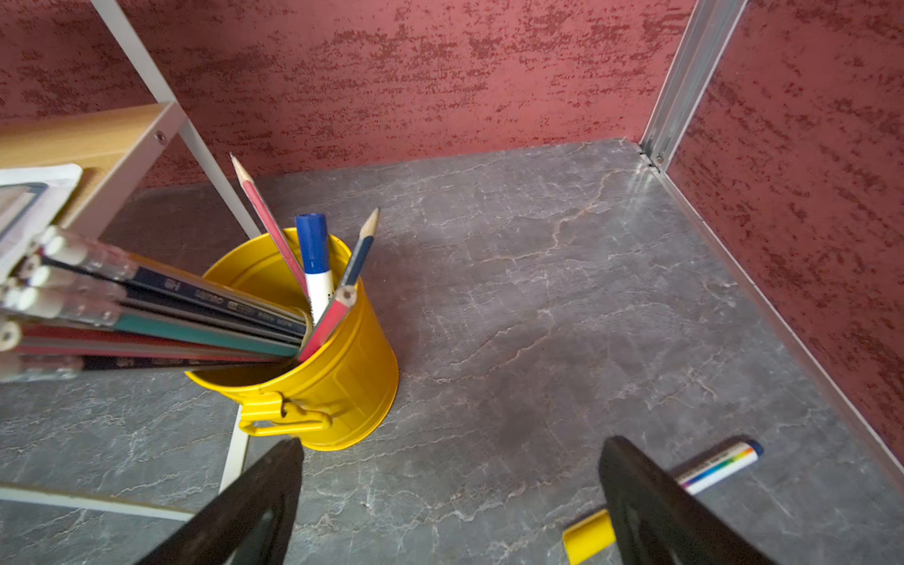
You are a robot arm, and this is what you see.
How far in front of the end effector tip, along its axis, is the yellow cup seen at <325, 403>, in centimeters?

Around 6.1 cm forward.

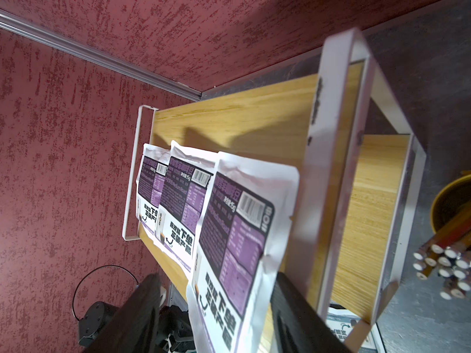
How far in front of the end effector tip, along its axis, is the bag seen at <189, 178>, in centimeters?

Around 11.1 cm forward.

